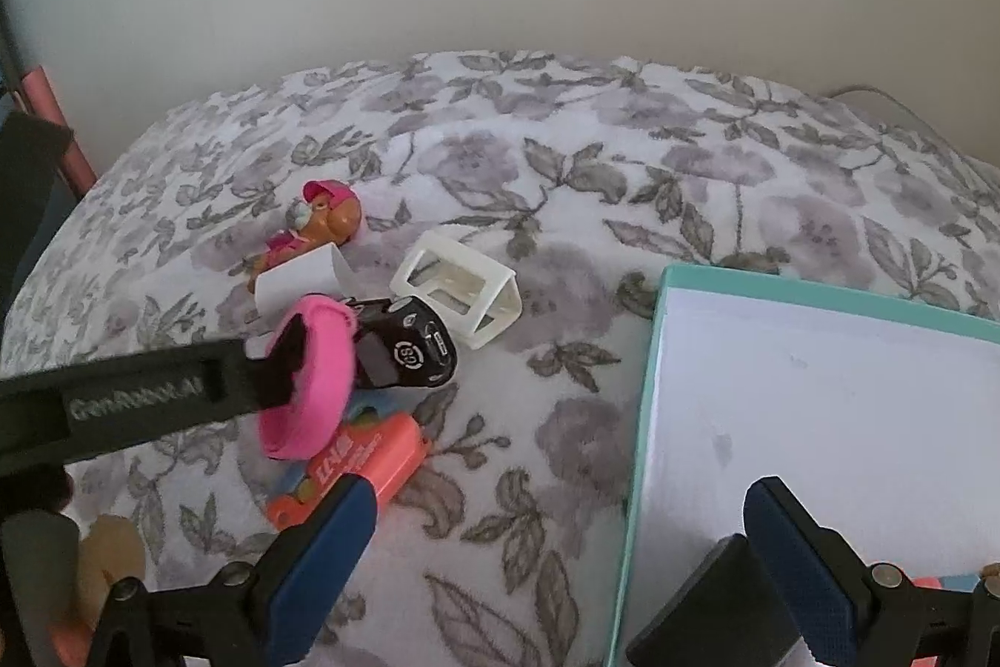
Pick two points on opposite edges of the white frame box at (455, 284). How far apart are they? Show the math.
Real span: about 5.7 cm
Edges: (410, 249), (510, 326)
Span in the image = sqrt((510 - 410)^2 + (326 - 249)^2) = 126 px
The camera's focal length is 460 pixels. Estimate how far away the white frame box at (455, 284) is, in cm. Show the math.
Distance = focal length * real span / span in the image = 460 * 5.7 / 126 = 20.8 cm
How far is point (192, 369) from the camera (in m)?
0.085
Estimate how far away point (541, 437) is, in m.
0.175
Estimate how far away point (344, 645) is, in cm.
13.2
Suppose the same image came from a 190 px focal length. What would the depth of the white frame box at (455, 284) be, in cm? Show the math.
Distance = focal length * real span / span in the image = 190 * 5.7 / 126 = 8.6 cm
